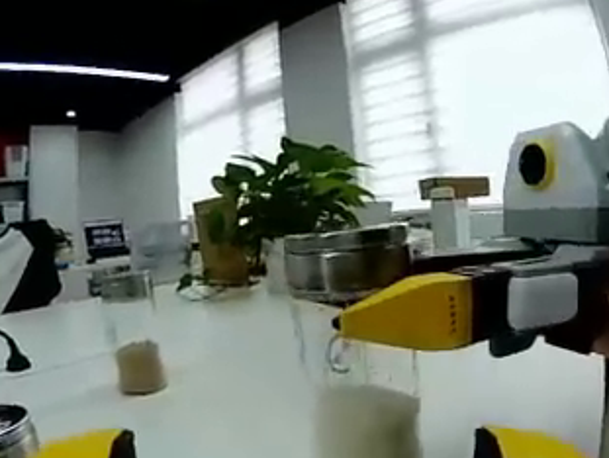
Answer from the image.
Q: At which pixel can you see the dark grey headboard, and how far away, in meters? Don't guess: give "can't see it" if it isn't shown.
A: can't see it
Q: Which lies at the greater depth: the spot at x=492, y=331 or the spot at x=112, y=151?
A: the spot at x=112, y=151
Q: Can you see the potted plant?
A: yes
Q: camera to the spot at x=165, y=321 distance pls
A: 0.723 m
